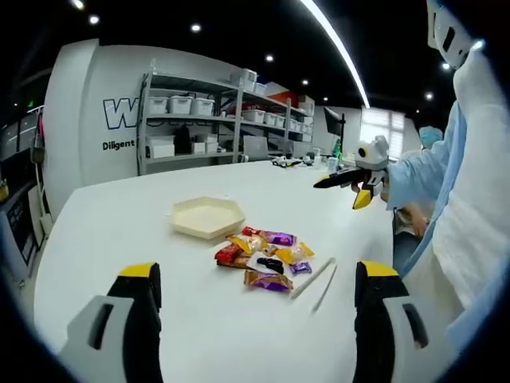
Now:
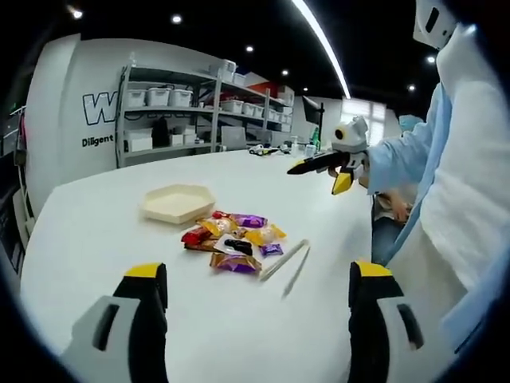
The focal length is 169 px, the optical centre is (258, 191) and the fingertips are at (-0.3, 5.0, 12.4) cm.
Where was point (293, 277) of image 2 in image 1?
[321, 295]
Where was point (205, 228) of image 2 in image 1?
[237, 246]
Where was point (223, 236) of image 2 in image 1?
[255, 254]
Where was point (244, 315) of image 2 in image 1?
[275, 331]
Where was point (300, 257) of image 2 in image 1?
[328, 275]
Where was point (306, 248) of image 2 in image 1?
[333, 266]
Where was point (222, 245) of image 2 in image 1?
[255, 263]
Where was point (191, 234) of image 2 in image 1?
[225, 251]
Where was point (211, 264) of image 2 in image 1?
[245, 282]
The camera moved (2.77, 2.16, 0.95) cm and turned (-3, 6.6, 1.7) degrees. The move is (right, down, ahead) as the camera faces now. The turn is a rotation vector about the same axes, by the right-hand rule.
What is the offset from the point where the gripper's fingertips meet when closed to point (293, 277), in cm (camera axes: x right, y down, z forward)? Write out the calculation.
Match in image 1: (321, 295)
Lens distortion: too large to triangulate
Estimated depth ≈ 24.7 cm
Right of the camera ≈ 5.7 cm
Down from the camera ≈ 14.1 cm
Offset = (right, down, depth) - fingertips = (5.7, 14.1, 24.7) - (-0.3, 5.0, 12.4) = (6.0, 9.1, 12.3) cm
Between the fingers? no
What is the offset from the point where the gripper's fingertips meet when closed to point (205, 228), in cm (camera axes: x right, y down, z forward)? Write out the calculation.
Match in image 1: (237, 246)
Lens distortion: too large to triangulate
Estimated depth ≈ 32.3 cm
Right of the camera ≈ -10.7 cm
Down from the camera ≈ 7.4 cm
Offset = (right, down, depth) - fingertips = (-10.7, 7.4, 32.3) - (-0.3, 5.0, 12.4) = (-10.4, 2.4, 19.9) cm
Between the fingers? no
